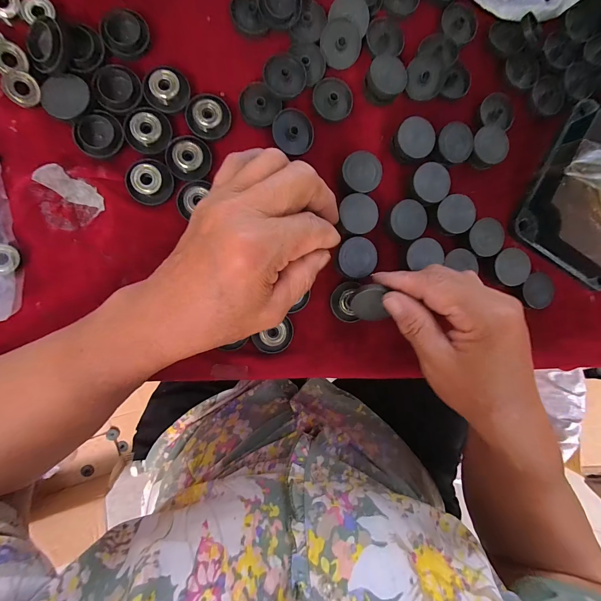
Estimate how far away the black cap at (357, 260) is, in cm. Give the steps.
Endpoints: (357, 236), (357, 279)
Actual size ~ 3.5 cm
Size in the image = 279 - 236 = 43 px
Focal length ~ 300 px
Distance from the camera = focal length * actual size / size in the image = 300 * 3.5 / 43 = 24.4 cm
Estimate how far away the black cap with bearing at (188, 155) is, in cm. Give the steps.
Endpoints: (165, 158), (212, 158)
Actual size ~ 3.5 cm
Size in the image = 212 - 165 = 47 px
Distance from the camera = focal length * actual size / size in the image = 300 * 3.5 / 47 = 22.3 cm
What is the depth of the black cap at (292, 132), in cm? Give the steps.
Endpoints: (292, 108), (292, 156)
Actual size ~ 3.8 cm
Size in the image = 156 - 108 = 48 px
Distance from the camera = focal length * actual size / size in the image = 300 * 3.8 / 48 = 23.8 cm
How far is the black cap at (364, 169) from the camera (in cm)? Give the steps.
Endpoints: (362, 150), (362, 193)
Actual size ~ 3.5 cm
Size in the image = 193 - 150 = 43 px
Distance from the camera = focal length * actual size / size in the image = 300 * 3.5 / 43 = 24.4 cm
